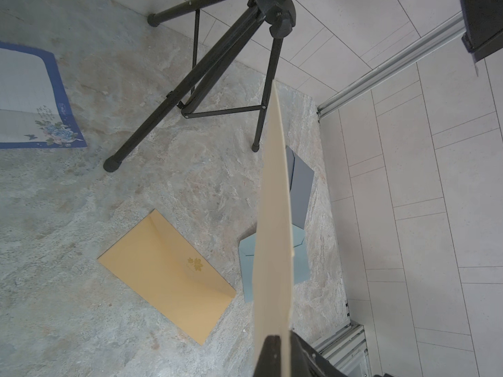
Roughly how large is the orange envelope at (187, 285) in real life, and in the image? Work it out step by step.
Physical span ≈ 21.6 cm
Edge pixels: (125, 234), (221, 313)
Span in pixels = √((221 - 125)² + (313 - 234)²) = 124 px
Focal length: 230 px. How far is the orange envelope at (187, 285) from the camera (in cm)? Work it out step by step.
Distance from the camera = focal length × physical span / span in pixels = 230 × 21.6 / 124 = 40.1 cm
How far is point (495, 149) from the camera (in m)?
0.532
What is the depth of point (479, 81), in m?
0.544
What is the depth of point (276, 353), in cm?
8.1
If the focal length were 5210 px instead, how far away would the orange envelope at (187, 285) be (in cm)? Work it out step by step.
Distance from the camera = focal length × physical span / span in pixels = 5210 × 21.6 / 124 = 907.5 cm
